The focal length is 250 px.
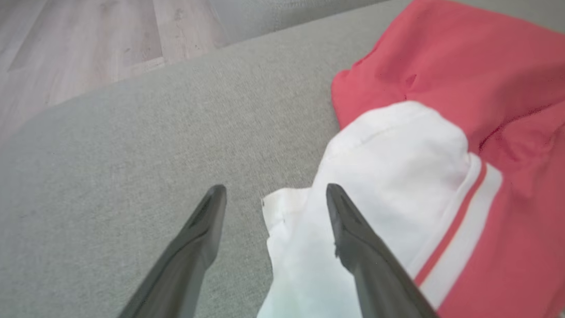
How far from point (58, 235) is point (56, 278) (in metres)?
0.03

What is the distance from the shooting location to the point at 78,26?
1304 millimetres

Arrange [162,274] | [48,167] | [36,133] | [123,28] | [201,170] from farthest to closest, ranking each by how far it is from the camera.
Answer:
[123,28]
[36,133]
[48,167]
[201,170]
[162,274]

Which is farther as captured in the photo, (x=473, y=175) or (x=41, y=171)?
(x=41, y=171)

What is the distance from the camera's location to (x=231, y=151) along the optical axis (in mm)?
194

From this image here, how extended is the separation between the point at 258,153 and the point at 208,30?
1149 mm

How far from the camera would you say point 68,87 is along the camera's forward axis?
957 millimetres

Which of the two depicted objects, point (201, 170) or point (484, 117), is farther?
point (201, 170)

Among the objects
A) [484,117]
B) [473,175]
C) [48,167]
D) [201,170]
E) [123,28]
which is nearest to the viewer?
[473,175]

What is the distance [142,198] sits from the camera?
0.18 metres

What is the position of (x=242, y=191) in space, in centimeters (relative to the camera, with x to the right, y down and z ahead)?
(-2.7, 2.3, 17.2)

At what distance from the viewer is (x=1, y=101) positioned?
0.95m

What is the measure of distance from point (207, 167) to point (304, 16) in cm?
40.5

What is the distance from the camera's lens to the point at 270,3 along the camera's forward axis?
482 mm

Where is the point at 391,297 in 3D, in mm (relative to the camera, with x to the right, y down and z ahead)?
(27, 34, 60)

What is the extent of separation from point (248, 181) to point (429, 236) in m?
0.11

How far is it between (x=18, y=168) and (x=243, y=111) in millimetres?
222

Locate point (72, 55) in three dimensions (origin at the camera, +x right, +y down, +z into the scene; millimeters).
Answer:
(-965, -480, 1117)

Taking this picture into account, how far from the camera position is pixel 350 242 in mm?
79

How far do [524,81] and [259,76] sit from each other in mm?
199

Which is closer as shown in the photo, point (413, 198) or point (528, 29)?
point (413, 198)

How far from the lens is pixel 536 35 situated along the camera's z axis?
20.1 cm

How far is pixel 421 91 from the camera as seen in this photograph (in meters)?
0.18
